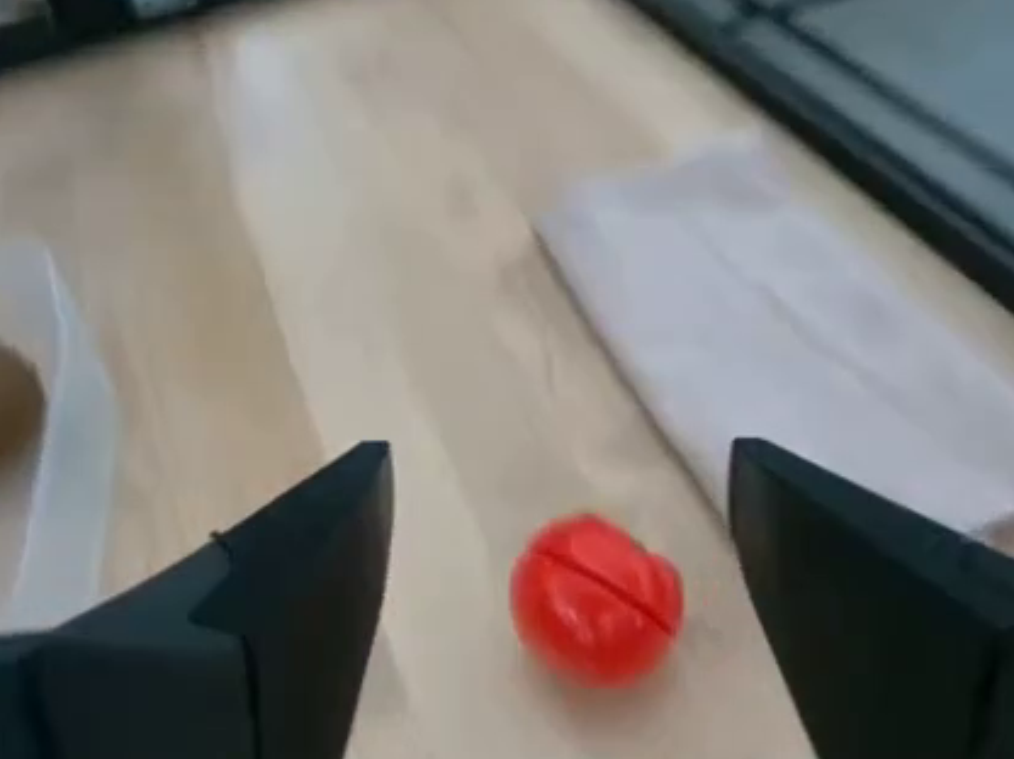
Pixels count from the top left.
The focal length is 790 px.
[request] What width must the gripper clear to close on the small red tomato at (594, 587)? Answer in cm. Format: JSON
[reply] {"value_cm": 5.1}
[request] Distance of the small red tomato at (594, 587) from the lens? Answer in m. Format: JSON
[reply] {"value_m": 0.232}
